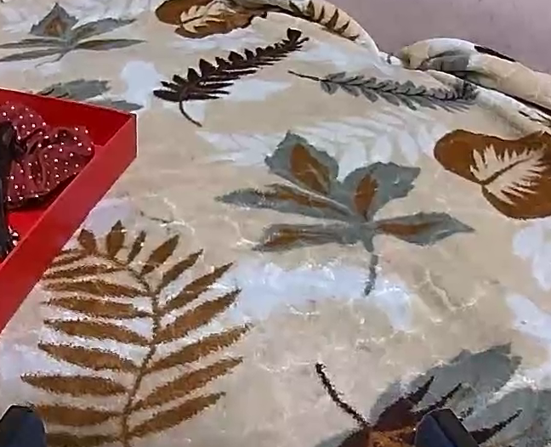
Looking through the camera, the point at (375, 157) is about 40.6 cm away.
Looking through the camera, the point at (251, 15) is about 60.3 cm away.
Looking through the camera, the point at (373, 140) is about 42.4 cm away.
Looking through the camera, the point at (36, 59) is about 49.1 cm away.
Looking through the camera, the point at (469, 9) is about 57.2 cm away.
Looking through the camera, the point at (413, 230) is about 34.6 cm away.
